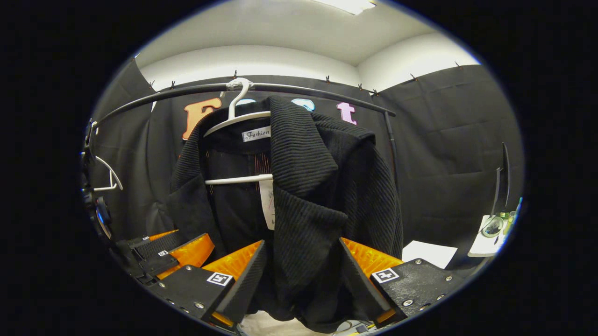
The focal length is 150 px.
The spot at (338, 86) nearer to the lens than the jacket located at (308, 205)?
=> Nope.
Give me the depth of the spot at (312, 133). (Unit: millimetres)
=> Its depth is about 145 millimetres.
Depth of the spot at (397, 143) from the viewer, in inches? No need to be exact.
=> About 46 inches from the camera.
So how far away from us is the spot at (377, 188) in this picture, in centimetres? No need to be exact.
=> 14 centimetres.
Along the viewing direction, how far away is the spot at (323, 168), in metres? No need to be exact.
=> The depth is 0.13 metres.
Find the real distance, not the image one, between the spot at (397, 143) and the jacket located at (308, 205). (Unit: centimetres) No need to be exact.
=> 142 centimetres
